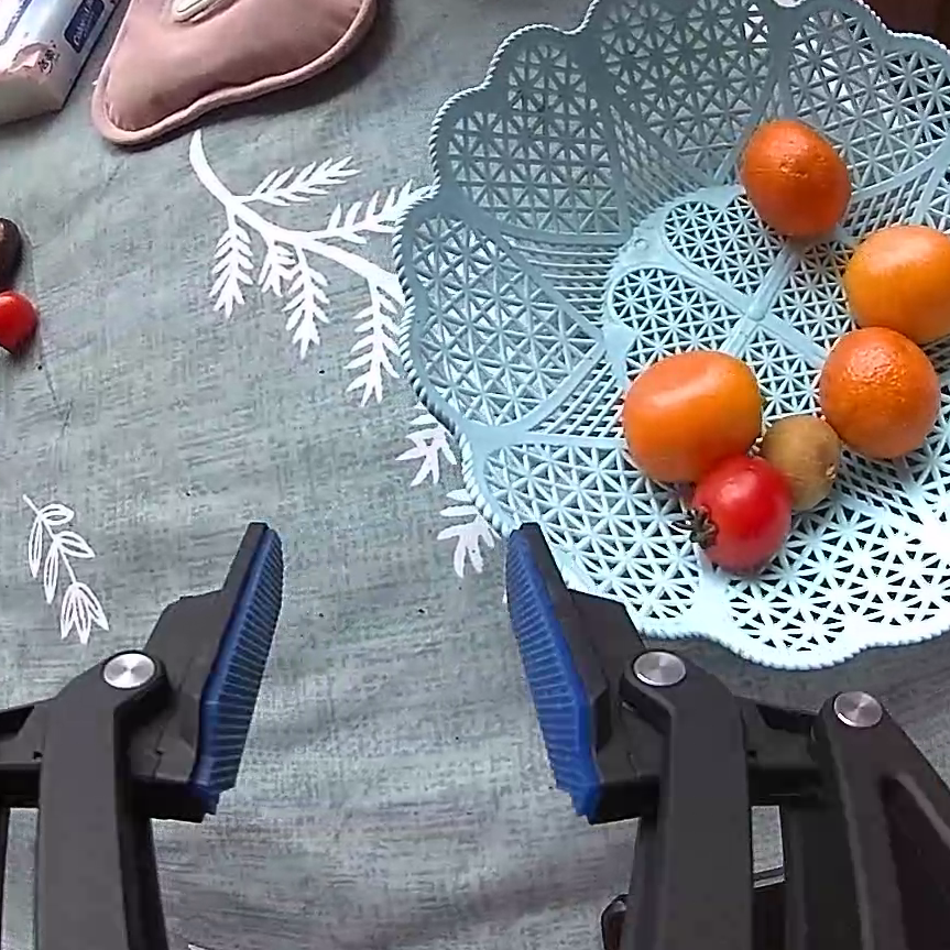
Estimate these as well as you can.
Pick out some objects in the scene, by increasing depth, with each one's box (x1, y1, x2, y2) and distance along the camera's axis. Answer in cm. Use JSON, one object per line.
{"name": "orange fruit", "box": [818, 327, 939, 459], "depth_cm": 15.1}
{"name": "red tomato", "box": [691, 456, 791, 571], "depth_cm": 15.1}
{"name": "brown kiwi", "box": [760, 415, 841, 511], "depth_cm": 16.0}
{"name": "orange fruit", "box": [622, 351, 763, 483], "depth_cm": 16.8}
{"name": "orange fruit", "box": [739, 120, 851, 239], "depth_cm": 18.0}

